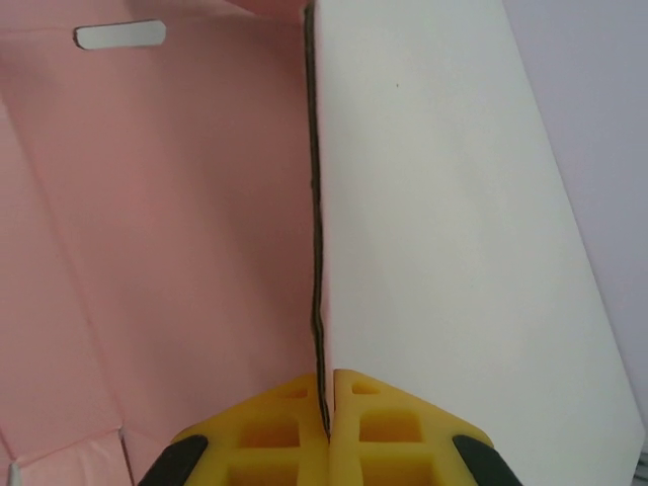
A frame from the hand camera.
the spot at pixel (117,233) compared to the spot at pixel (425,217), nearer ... The spot at pixel (117,233).
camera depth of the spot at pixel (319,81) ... 258 millimeters.
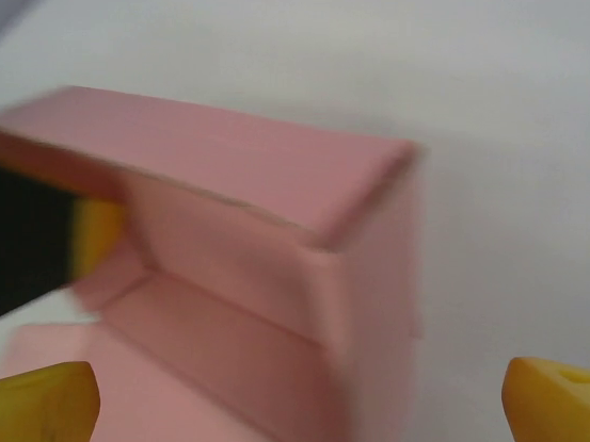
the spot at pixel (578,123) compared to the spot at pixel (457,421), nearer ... The spot at pixel (457,421).
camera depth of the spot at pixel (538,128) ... 278 millimeters.
